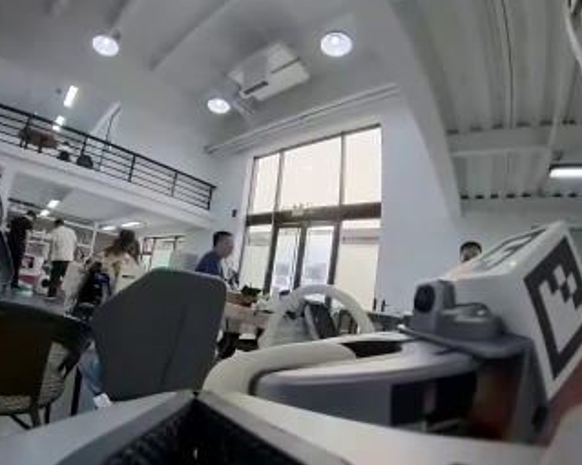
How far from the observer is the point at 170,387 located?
0.731m

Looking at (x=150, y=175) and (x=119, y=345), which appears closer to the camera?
(x=119, y=345)

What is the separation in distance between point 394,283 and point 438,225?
3.567ft

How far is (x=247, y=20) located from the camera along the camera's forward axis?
13.897 feet

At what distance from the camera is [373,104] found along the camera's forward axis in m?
5.224

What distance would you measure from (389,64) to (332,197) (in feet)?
12.676

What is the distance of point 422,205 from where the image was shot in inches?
177.46

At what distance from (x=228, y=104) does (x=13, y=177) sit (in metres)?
4.719

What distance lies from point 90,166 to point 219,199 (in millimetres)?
3275

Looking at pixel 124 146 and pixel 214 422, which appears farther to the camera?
pixel 124 146

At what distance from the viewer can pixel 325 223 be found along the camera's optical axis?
5.559 metres

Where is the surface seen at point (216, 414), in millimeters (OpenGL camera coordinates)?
(-22, -63, -81)

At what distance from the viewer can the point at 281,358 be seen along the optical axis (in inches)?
5.46

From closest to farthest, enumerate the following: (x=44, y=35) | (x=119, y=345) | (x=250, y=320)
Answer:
(x=119, y=345) < (x=250, y=320) < (x=44, y=35)

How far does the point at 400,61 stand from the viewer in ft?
5.678

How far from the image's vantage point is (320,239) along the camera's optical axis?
18.187 feet

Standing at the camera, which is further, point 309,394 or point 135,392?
point 135,392

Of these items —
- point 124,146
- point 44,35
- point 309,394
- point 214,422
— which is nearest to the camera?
point 214,422

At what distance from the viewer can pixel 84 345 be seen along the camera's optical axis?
575 mm

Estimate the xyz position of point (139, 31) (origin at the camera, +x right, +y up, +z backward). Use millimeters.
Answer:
(-2495, 3949, -4128)

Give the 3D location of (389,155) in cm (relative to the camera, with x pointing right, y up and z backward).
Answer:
(172.1, 130.0, -495.0)

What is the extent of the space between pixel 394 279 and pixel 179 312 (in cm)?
423.9

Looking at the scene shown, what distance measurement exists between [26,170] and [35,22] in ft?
9.600
